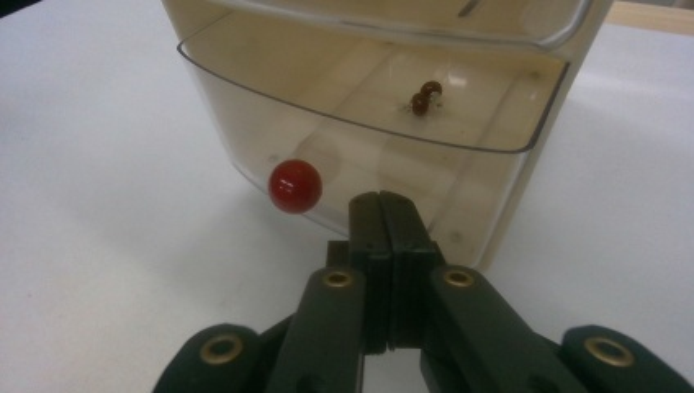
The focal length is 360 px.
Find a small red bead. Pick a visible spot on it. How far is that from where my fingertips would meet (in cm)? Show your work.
Where the fingertips would meet: at (374, 217), depth ≈ 11.2 cm
Small red bead: at (295, 184), depth ≈ 10.9 cm
Ahead = object depth - fingertip depth = 10.9 - 11.2 = -0.3 cm
Right of the fingertips ≈ -2.4 cm
Down from the fingertips ≈ -1.0 cm
Straight-line distance = √(ahead² + right² + down²) = √((-0.3)² + (-2.4)² + (-1.0)²) = 2.6 cm
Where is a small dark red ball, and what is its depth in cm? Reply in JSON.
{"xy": [419, 100], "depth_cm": 18.8}
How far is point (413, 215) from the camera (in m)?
0.091
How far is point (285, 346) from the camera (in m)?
0.052
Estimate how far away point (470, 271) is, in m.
0.072
